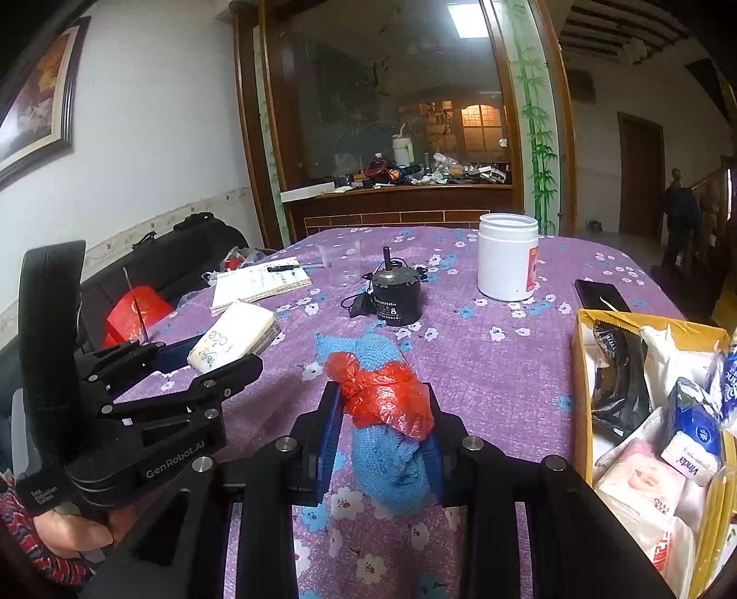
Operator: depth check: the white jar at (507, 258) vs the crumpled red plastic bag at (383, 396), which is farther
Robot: The white jar
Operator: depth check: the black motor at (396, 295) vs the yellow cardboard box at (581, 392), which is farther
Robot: The black motor
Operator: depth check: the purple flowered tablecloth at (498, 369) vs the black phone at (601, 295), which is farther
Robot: The black phone
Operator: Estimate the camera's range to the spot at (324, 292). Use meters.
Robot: 0.450 m
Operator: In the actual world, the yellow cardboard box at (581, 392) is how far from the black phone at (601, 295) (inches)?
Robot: 9.8 in
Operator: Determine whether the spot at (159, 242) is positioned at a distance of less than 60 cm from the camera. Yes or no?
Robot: No
